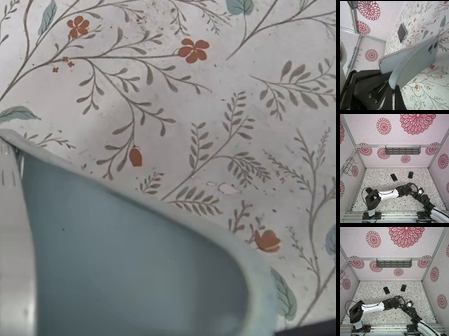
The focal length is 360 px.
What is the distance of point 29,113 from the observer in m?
0.221

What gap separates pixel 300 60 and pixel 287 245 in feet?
0.363

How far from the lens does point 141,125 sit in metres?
0.241

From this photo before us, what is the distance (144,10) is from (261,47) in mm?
76

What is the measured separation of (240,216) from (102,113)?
9.5 centimetres

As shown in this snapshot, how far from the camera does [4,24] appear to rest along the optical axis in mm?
235

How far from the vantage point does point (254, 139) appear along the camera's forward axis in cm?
25.8

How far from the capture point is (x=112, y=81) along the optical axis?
24.4cm

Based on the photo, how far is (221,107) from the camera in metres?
0.259

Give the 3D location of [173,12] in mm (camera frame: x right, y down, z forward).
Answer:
(2, -99, 272)

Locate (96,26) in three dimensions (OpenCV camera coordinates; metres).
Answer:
(-0.047, -0.091, 0.253)

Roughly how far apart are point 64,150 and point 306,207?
0.137 meters

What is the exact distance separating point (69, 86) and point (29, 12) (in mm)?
63

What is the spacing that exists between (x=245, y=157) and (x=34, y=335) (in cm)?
20.8

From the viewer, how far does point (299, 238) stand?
247 mm

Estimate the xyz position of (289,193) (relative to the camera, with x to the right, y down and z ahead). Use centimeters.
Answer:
(6.1, 1.3, 25.3)

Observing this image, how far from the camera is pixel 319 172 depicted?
0.262 metres

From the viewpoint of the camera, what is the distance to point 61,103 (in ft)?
0.754
